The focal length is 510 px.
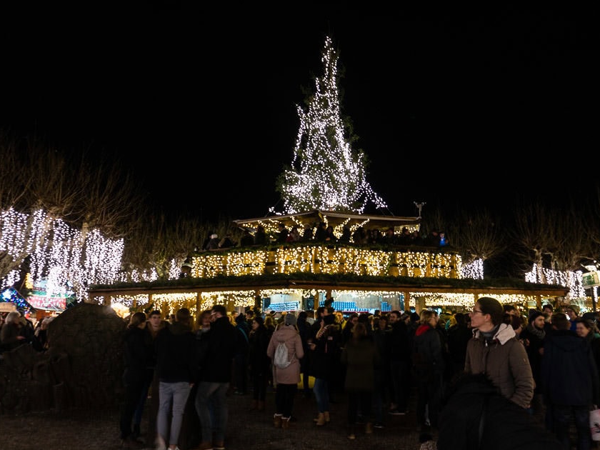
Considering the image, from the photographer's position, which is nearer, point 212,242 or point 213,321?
point 213,321

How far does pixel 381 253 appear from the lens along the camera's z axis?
22942 mm

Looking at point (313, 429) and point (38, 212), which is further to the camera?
point (38, 212)

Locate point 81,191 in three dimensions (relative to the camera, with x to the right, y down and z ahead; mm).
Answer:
(-12826, -1962, 30665)

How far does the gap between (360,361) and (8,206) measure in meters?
25.3

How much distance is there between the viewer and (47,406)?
10593 mm

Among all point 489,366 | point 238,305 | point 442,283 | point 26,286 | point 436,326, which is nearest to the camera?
point 489,366

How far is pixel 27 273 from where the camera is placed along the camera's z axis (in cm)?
4295

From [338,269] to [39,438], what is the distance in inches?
593

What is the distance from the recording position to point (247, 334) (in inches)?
518

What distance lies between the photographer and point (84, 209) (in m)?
33.1

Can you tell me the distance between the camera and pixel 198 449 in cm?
766

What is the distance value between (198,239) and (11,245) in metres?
20.5

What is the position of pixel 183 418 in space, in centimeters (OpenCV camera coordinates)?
(-171, 284, 763)

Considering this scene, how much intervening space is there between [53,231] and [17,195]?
980 cm

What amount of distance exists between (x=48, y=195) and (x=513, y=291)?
24250mm

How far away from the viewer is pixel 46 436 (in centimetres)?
857

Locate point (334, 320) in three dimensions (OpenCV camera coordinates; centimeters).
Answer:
(73, 200, 1072)

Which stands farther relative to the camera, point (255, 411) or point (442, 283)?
point (442, 283)

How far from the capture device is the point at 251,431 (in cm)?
903

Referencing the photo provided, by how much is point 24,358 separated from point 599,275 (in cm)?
3733

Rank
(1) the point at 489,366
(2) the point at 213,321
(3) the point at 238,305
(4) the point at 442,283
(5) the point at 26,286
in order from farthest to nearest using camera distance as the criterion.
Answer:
(5) the point at 26,286
(3) the point at 238,305
(4) the point at 442,283
(2) the point at 213,321
(1) the point at 489,366

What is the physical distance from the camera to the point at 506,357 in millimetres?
4480
